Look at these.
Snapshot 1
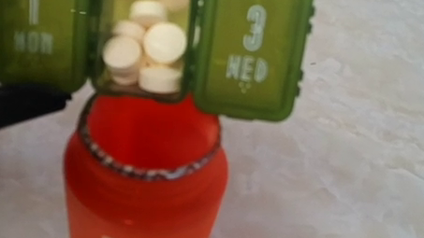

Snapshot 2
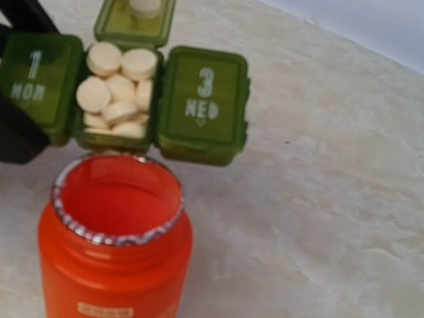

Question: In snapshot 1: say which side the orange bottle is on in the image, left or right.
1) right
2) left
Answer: 2

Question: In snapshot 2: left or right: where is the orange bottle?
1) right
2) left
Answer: 2

